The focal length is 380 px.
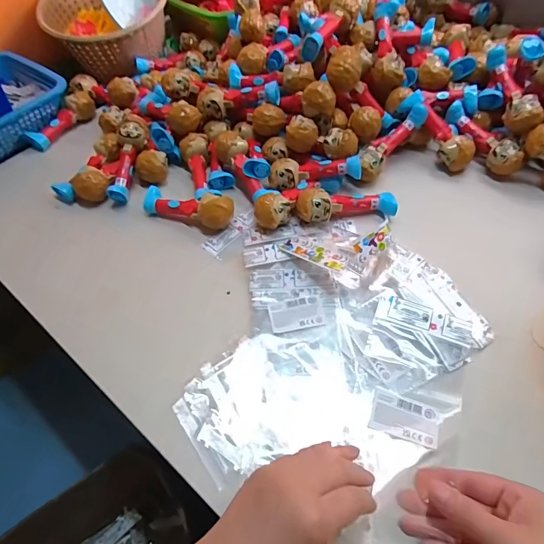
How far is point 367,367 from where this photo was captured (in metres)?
0.39

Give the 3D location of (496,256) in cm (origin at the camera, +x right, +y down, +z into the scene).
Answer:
(30.1, -2.0, 50.9)

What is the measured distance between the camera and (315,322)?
16.51 inches

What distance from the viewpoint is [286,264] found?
0.47 meters

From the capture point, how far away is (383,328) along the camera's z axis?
404 mm

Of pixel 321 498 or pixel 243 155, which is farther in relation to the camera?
pixel 243 155

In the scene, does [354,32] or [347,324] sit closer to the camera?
[347,324]

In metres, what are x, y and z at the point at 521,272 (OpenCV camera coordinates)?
(0.320, 0.001, 0.488)

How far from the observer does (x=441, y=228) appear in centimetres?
54.8

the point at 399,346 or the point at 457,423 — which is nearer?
the point at 399,346

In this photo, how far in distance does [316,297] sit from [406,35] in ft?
1.48

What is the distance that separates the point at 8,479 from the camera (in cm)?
135.3

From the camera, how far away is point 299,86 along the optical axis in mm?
544

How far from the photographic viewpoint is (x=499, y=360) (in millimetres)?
488

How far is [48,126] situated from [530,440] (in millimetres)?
821

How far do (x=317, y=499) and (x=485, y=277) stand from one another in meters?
0.40

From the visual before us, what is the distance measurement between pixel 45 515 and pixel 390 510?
68.5 cm

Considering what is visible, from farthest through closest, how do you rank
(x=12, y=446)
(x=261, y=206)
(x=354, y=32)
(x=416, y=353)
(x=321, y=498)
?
(x=12, y=446) > (x=354, y=32) > (x=261, y=206) > (x=416, y=353) > (x=321, y=498)

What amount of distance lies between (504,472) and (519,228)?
30.6cm

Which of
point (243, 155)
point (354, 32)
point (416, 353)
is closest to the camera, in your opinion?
point (416, 353)

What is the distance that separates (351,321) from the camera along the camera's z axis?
1.357 feet

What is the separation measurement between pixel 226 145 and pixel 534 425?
52.1 centimetres

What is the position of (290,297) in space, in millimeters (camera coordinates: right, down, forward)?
(21, 30, 436)
